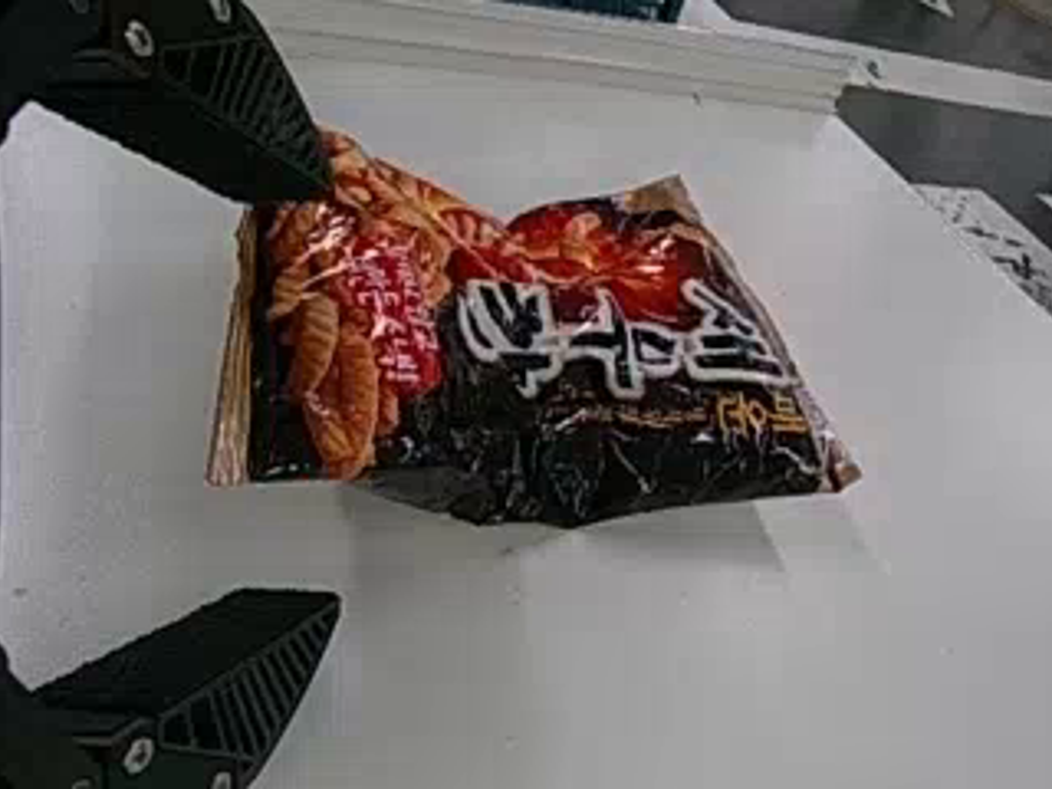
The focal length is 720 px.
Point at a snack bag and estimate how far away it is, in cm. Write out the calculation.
Location: (530, 369)
Edges: (234, 304), (798, 380)
Size in the image = sqrt((798 - 234)**2 + (380 - 304)**2) = 569 px
Physical size ~ 18.0 cm
Distance = focal length * physical size / size in the image = 720 * 18.0 / 569 = 22.8 cm
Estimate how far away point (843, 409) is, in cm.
32.2
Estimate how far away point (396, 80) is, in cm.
41.8
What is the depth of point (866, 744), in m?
0.213
